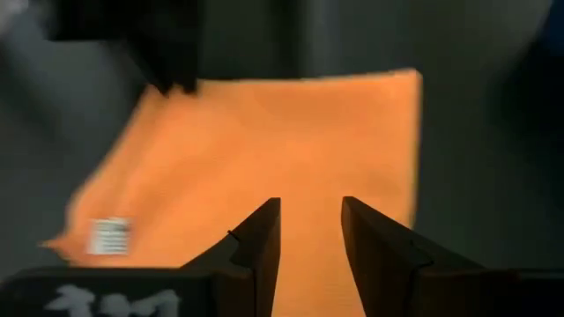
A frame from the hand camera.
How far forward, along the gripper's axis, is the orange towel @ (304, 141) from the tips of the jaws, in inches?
About 3.3 inches.
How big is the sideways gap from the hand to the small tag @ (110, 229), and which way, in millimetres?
Left: 121 millimetres.
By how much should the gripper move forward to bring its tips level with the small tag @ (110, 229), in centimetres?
About 5.8 centimetres.
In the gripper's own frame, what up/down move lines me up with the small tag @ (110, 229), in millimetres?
Down: 50 millimetres.
